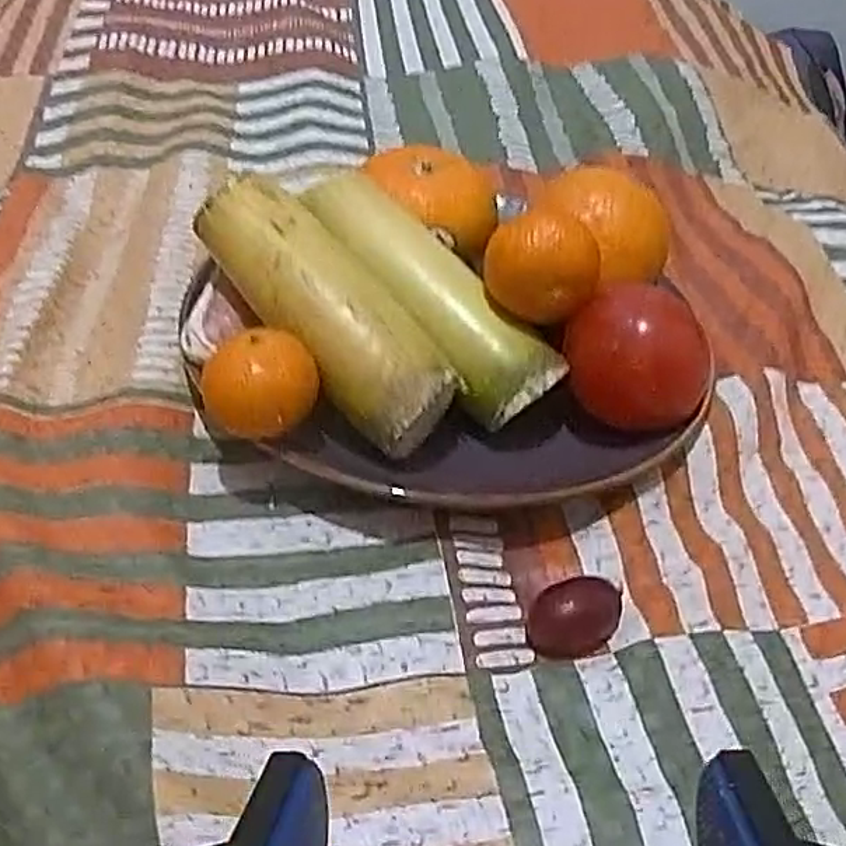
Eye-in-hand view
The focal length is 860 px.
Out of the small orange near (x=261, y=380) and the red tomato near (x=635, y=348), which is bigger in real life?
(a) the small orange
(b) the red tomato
b
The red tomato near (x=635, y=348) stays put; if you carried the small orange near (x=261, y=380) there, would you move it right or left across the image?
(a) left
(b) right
b
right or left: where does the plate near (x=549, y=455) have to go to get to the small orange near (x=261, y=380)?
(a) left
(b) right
a
